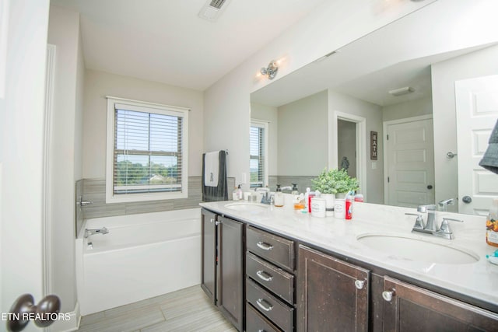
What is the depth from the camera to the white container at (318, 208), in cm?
154.5
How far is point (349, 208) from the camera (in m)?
1.446
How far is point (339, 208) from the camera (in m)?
1.479
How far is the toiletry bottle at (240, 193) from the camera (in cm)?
253.9
